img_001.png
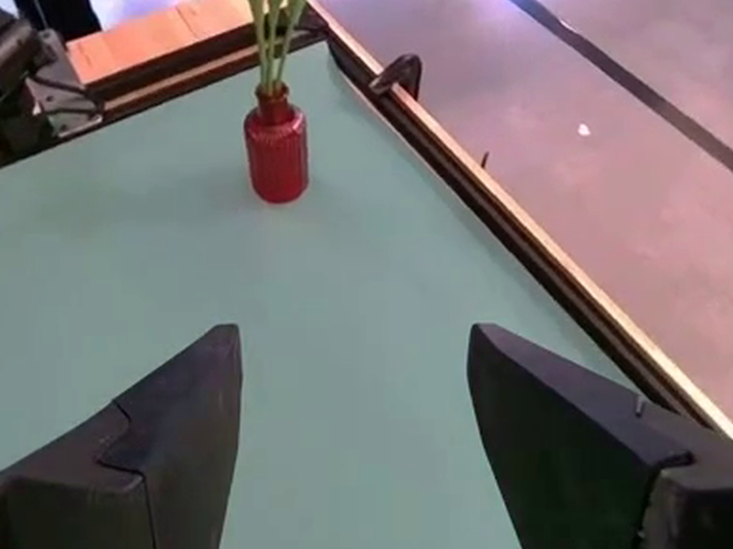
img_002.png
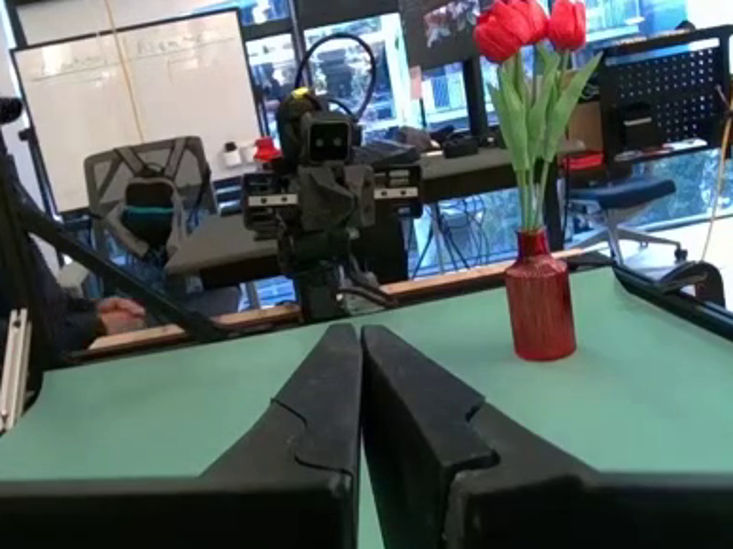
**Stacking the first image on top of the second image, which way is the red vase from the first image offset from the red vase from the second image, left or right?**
left

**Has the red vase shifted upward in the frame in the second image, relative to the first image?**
no

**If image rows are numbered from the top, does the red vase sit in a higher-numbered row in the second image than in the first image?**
yes

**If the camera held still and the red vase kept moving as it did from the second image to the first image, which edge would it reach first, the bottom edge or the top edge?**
the top edge

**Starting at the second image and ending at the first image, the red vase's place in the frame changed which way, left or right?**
left

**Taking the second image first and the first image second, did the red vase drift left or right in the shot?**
left

